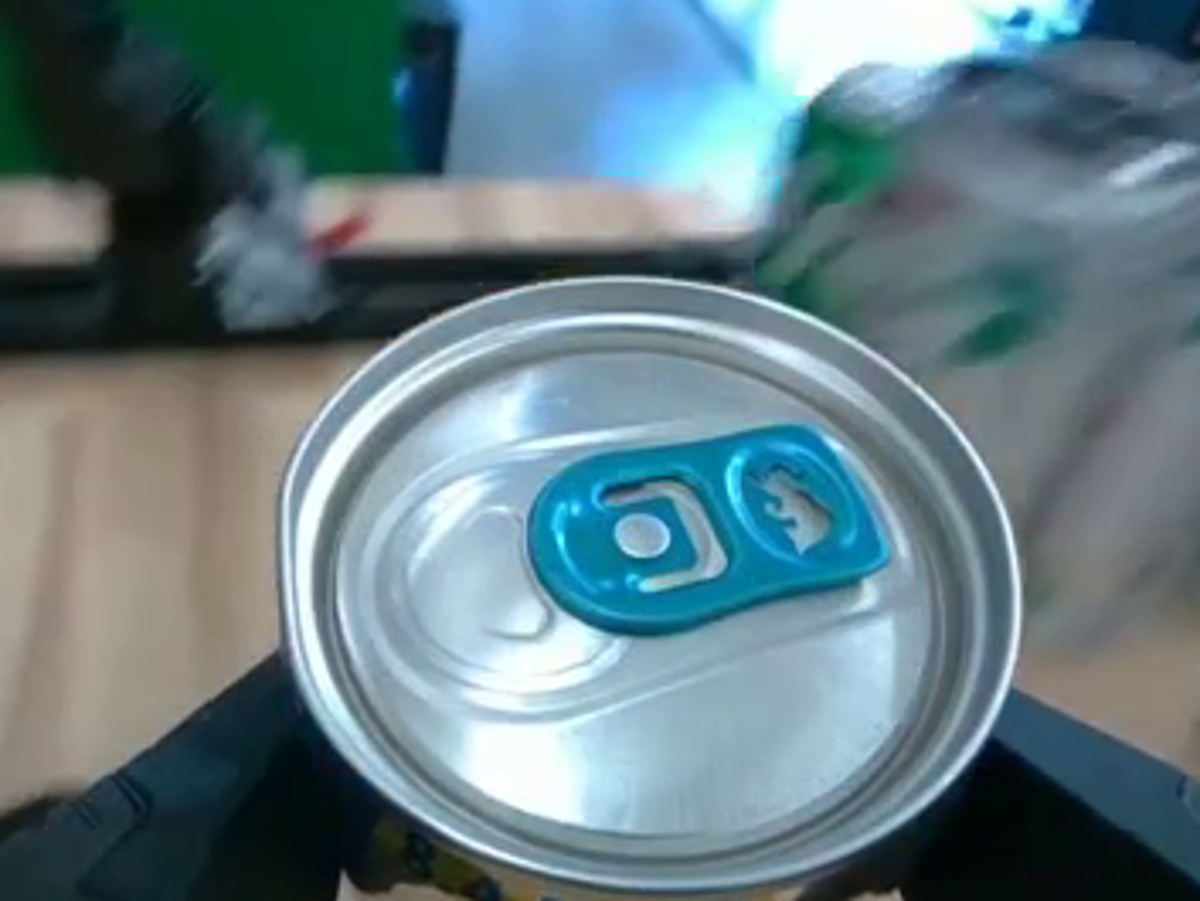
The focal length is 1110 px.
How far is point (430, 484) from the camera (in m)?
0.092
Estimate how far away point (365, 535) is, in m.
0.089
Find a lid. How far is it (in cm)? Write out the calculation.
Pixel: (654, 579)
Endpoints: (283, 586), (1014, 586)
Span in pixels = 1014 - 283 = 731 px
Physical span: about 5.7 cm
Depth = focal length * physical span / span in pixels = 1110 * 5.7 / 731 = 8.7 cm
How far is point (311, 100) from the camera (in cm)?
148.9
